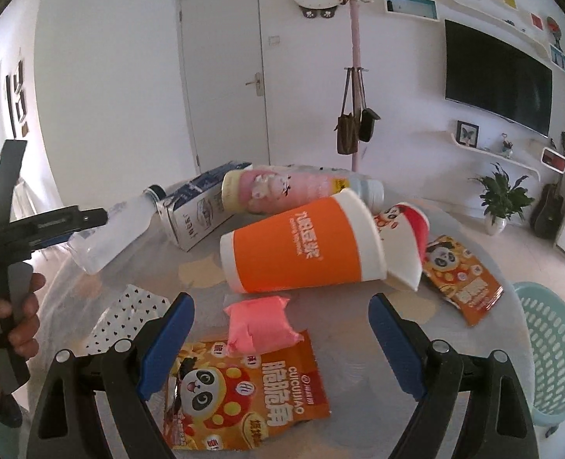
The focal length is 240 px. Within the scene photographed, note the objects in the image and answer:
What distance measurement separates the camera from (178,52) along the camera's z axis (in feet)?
5.250

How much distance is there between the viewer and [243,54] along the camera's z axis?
4.961 ft

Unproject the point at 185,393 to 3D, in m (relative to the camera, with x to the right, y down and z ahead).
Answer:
(-0.063, 0.106, 0.120)

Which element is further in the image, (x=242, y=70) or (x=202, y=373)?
(x=242, y=70)

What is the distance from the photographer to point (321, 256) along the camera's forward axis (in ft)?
0.537

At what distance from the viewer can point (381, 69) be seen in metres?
1.280

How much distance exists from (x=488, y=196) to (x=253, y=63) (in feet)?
6.723

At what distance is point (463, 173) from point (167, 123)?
2488 millimetres

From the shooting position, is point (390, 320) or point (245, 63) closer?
point (390, 320)

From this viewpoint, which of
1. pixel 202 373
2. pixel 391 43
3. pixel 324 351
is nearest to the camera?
pixel 202 373

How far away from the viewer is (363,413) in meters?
0.116

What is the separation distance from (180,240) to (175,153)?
6.694 ft

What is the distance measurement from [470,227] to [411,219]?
1814 millimetres

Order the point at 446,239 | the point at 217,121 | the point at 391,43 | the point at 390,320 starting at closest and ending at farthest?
the point at 390,320
the point at 446,239
the point at 391,43
the point at 217,121

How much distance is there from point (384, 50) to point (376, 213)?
1.641 meters

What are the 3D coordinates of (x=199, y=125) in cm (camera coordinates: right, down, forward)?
(-77.7, -97.4, 201.1)

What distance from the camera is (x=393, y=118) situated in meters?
1.451

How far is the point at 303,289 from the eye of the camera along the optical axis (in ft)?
0.698

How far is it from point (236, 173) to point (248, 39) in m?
1.860

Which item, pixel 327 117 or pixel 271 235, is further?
pixel 327 117

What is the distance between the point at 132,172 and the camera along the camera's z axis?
1.549 m

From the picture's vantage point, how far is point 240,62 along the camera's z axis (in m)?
1.562

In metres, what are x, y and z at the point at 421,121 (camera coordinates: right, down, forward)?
(0.990, -0.778, 1.381)
